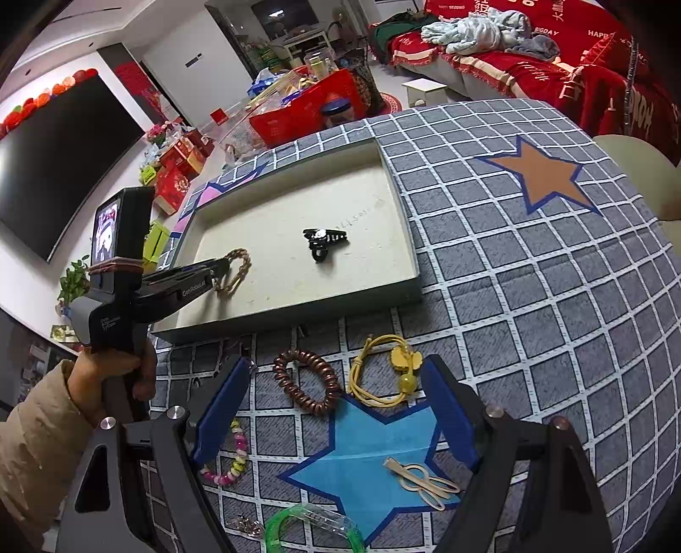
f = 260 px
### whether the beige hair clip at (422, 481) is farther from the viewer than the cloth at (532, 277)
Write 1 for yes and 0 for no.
0

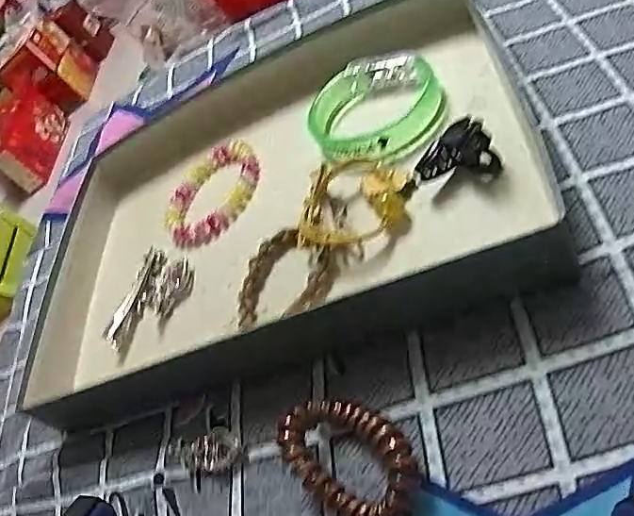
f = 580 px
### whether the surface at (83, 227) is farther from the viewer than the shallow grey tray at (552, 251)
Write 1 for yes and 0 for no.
1

